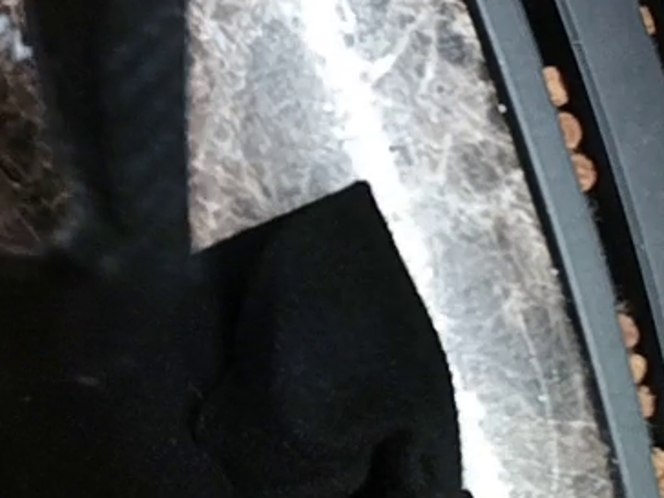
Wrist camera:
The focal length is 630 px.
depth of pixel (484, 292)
Pixel (484, 292) sits about 10.5 centimetres away.
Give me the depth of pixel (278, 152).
It's 9.8 centimetres away.
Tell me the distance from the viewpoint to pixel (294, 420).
The camera is 9.1 centimetres from pixel (294, 420).
